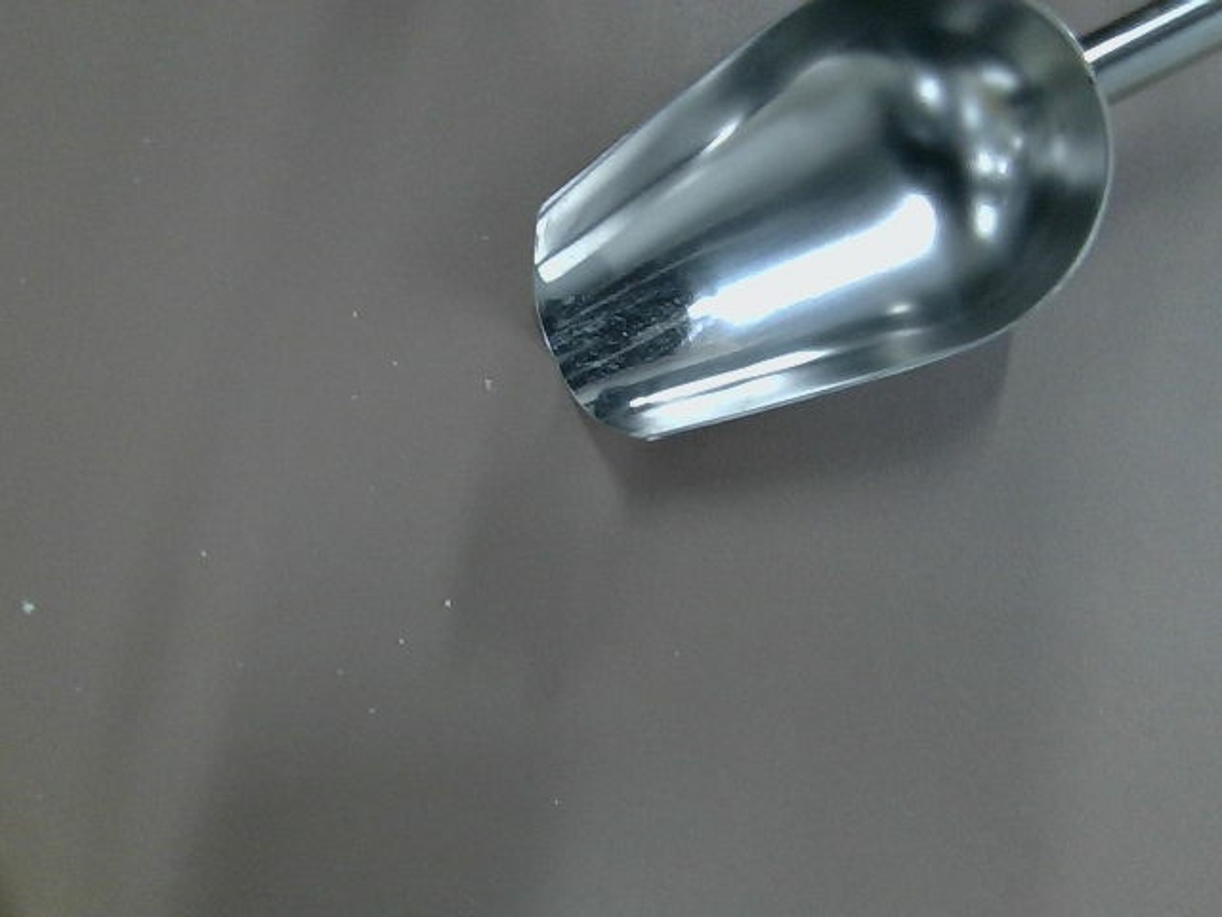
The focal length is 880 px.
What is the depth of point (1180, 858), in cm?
23.4
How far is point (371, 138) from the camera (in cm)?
25.8
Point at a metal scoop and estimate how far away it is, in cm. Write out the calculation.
Location: (881, 180)
Edges: (536, 275), (1106, 117)
Apparent size = √((1106 - 536)² + (275 - 117)²) = 591 px
Real size ≈ 14.6 cm
Depth = focal length × real size / apparent size = 880 × 14.6 / 591 = 21.7 cm
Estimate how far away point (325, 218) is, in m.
0.256
